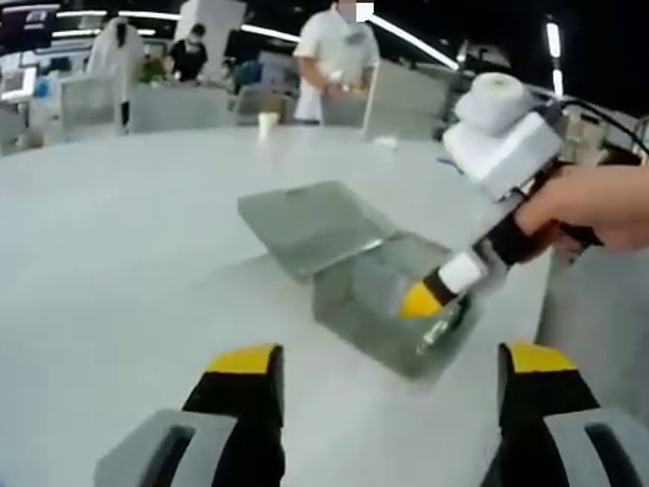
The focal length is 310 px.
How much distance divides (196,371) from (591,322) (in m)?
0.38

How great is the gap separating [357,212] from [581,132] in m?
5.81

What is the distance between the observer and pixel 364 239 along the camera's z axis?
35.1 centimetres

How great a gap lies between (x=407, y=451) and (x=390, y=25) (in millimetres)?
5491

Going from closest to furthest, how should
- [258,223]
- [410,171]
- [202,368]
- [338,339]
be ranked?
[202,368] → [338,339] → [258,223] → [410,171]

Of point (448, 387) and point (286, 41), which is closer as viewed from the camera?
point (448, 387)

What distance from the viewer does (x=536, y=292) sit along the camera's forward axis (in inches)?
13.62

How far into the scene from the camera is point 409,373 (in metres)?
0.23

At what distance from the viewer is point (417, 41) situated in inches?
168.62

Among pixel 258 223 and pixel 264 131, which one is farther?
pixel 264 131

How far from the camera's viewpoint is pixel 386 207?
56.4 centimetres

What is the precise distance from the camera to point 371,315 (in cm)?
29.0

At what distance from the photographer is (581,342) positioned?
0.22 m

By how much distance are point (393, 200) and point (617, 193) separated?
0.49 m

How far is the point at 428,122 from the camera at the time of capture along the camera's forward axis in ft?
5.19

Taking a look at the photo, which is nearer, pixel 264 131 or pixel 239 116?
pixel 264 131

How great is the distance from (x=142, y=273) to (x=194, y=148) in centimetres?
60.5

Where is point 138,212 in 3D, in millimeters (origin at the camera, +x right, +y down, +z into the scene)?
(-290, -39, 412)

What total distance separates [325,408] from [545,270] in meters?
0.41

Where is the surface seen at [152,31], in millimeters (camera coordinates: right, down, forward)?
(-3742, -3988, 4396)

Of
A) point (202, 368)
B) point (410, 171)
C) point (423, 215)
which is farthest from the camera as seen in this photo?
point (410, 171)

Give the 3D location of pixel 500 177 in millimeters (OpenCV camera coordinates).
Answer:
(107, -40, 164)

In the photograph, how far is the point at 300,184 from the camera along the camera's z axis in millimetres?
613
